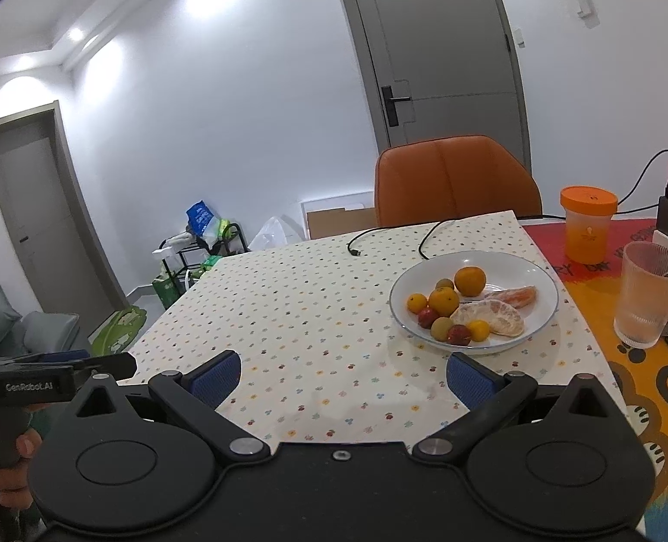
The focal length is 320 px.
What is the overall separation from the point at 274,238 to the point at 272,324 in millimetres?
1469

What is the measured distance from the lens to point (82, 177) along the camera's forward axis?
81.63 inches

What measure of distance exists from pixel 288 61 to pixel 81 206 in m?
2.05

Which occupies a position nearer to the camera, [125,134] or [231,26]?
[231,26]

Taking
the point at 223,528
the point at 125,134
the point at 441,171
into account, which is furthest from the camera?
the point at 125,134

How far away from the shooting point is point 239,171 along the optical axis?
1950mm

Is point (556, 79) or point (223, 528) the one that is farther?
point (556, 79)

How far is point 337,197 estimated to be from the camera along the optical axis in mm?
1908

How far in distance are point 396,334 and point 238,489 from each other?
13.76 inches

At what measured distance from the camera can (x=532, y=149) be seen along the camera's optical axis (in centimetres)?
147.4

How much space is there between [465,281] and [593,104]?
105.0cm

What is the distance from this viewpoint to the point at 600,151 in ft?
2.66

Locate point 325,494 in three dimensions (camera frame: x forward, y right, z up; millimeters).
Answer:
(44, -2, -37)

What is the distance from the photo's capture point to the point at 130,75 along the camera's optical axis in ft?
5.59

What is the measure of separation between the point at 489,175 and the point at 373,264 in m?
0.48

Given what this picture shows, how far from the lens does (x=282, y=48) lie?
1537 millimetres

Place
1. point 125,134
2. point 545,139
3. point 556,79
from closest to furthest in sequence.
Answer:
point 556,79 < point 545,139 < point 125,134

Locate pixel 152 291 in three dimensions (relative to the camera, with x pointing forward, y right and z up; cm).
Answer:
(262.1, -166.8, -18.2)

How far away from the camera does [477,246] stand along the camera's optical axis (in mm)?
532

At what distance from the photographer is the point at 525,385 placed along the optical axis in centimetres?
7.6

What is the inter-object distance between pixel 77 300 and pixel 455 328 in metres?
2.93

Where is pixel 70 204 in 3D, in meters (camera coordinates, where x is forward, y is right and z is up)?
(2.049, -2.285, 0.590)
